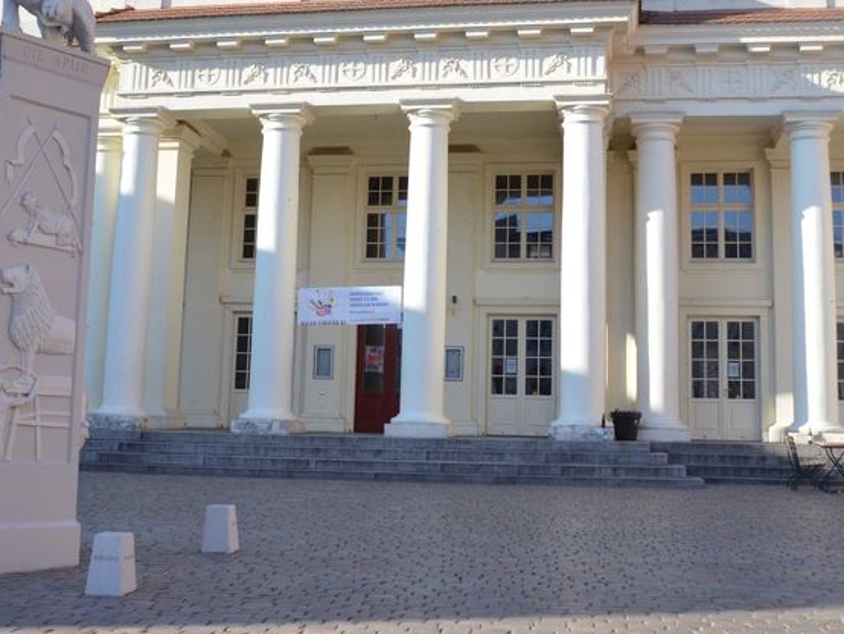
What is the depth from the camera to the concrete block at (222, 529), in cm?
955.5
